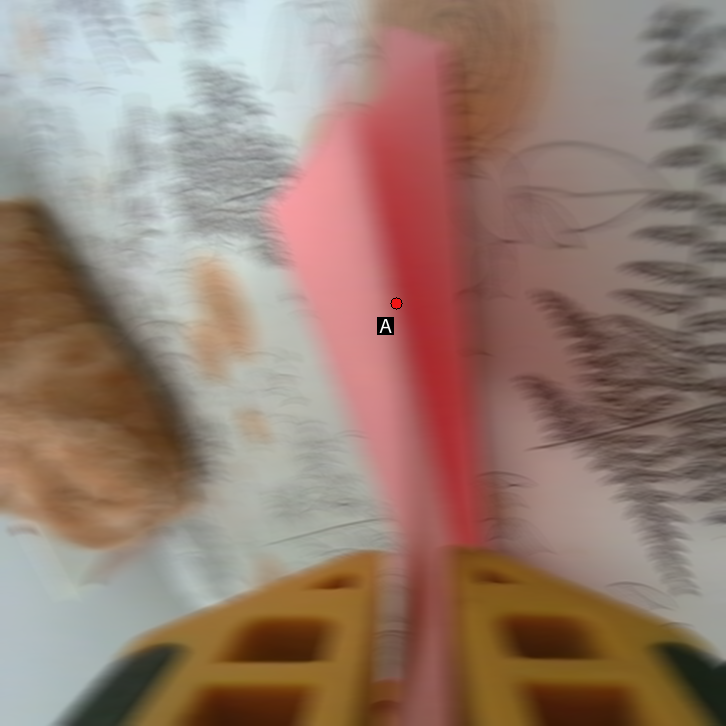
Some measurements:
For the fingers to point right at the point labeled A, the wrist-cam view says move up.
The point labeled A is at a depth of 12 centimetres.
